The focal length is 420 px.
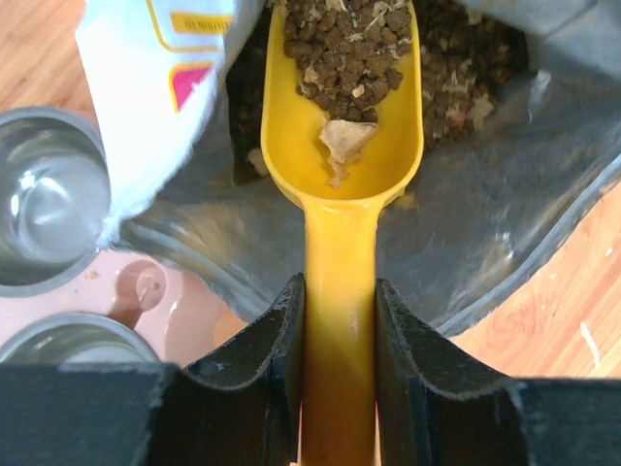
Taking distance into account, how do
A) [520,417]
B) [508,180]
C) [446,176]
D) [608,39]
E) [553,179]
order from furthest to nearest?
[446,176] > [508,180] > [553,179] > [608,39] > [520,417]

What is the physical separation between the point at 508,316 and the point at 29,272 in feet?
1.158

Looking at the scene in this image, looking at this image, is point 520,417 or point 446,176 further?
point 446,176

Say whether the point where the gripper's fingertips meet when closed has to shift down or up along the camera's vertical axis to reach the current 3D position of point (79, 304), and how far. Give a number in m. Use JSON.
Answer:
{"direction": "down", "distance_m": 0.028}

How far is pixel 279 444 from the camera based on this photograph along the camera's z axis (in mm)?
72

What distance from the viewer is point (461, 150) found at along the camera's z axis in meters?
0.229

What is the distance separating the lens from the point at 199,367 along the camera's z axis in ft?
0.246

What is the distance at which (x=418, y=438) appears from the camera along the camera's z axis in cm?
6.0

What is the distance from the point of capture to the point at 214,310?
319 mm

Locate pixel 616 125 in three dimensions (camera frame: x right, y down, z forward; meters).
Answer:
(0.104, -0.037, 0.133)

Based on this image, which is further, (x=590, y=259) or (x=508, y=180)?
(x=590, y=259)

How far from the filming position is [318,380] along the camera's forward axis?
0.117 m

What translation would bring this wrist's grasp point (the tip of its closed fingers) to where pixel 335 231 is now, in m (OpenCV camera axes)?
(-0.004, -0.019, -0.016)

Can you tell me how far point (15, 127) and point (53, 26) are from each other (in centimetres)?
12.4

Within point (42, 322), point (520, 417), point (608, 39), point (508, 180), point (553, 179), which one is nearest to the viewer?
point (520, 417)

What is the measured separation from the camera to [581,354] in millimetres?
287

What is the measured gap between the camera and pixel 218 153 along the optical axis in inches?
8.07

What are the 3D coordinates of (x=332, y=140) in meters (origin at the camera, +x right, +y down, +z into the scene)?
(0.010, -0.039, 0.176)

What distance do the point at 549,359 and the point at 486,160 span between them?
183 millimetres

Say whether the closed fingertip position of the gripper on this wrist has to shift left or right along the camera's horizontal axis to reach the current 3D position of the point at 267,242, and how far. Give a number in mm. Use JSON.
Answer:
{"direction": "left", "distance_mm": 30}

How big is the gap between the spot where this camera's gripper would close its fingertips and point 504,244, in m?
0.069

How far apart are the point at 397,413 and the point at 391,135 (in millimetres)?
115

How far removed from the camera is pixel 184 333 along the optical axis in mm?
291

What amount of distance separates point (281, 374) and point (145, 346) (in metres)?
0.232

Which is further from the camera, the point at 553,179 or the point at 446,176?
the point at 446,176

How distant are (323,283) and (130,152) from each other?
8.1cm

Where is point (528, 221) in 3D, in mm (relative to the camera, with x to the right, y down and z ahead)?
(83, -4, 154)
